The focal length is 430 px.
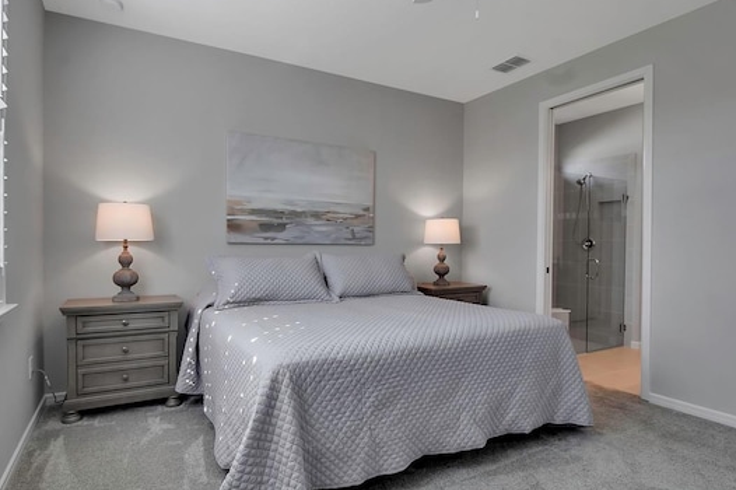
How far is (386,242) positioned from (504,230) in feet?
3.71

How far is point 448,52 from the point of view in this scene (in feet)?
11.3

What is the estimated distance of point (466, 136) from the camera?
462 centimetres

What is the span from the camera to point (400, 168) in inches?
166

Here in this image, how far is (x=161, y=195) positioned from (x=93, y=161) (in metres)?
0.49

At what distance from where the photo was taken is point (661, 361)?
119 inches

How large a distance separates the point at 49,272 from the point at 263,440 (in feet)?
7.24

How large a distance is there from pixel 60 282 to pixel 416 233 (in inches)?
118

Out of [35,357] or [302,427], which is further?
[35,357]

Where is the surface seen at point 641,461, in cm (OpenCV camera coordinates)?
(135, 107, 216)

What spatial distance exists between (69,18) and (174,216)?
1.47m

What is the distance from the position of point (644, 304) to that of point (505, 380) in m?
1.59

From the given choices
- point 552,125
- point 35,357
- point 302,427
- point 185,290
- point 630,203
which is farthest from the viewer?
point 630,203

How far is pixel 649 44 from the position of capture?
3112 millimetres

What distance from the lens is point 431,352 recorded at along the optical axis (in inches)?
77.2

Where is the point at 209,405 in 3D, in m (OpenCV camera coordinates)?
(-0.88, 0.88, 2.29)

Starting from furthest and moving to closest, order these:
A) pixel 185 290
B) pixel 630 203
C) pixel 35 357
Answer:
pixel 630 203 → pixel 185 290 → pixel 35 357

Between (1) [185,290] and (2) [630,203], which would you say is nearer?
(1) [185,290]

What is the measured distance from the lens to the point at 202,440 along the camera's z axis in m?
2.25

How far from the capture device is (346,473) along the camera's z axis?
1692 mm

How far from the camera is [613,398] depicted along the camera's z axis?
3100mm

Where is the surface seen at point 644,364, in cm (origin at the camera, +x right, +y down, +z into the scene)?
(195, 85, 312)

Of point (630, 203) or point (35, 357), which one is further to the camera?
point (630, 203)
